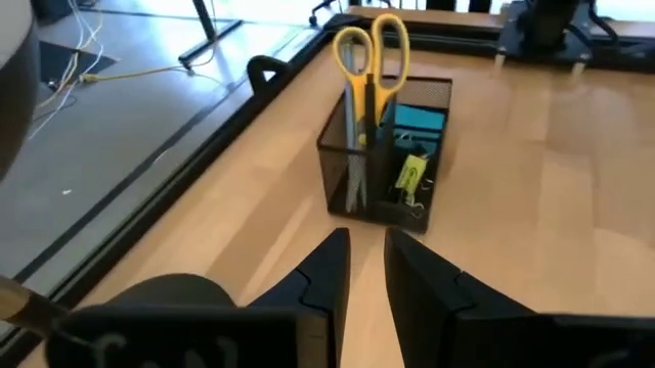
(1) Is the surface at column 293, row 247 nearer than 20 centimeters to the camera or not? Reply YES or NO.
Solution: NO
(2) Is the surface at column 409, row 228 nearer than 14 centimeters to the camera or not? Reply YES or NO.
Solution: NO
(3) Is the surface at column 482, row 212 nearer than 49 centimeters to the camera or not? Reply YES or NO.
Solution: YES
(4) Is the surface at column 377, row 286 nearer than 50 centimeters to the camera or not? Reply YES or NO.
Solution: YES
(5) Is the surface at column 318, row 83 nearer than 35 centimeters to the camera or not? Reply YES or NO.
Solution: NO
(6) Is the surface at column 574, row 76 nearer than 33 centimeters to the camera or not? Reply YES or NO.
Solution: NO
